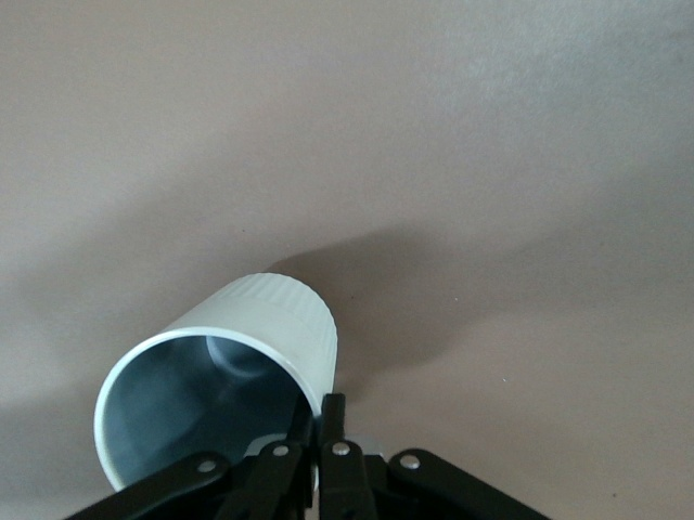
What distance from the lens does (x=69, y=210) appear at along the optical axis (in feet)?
0.856

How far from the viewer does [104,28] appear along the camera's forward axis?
0.765ft

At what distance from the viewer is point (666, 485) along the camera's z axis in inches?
9.79

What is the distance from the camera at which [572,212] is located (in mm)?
222

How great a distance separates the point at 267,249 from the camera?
0.250 meters

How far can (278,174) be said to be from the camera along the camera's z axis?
0.793 ft

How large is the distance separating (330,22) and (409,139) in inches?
2.90

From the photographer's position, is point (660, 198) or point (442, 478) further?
point (660, 198)

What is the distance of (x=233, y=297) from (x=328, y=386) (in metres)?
0.054

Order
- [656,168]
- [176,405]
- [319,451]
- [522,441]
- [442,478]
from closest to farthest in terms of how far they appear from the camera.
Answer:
1. [442,478]
2. [319,451]
3. [176,405]
4. [656,168]
5. [522,441]

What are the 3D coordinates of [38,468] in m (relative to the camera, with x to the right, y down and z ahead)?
(-0.236, 0.157, 0.316)

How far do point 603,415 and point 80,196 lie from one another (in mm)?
342

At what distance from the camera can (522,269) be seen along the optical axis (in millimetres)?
233

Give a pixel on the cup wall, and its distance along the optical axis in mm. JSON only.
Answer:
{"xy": [277, 326], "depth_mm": 159}

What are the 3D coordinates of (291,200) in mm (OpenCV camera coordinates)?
(-34, -35, 244)

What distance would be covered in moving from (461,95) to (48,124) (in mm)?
242

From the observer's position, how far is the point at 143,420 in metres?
0.165

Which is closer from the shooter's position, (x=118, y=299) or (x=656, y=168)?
(x=656, y=168)
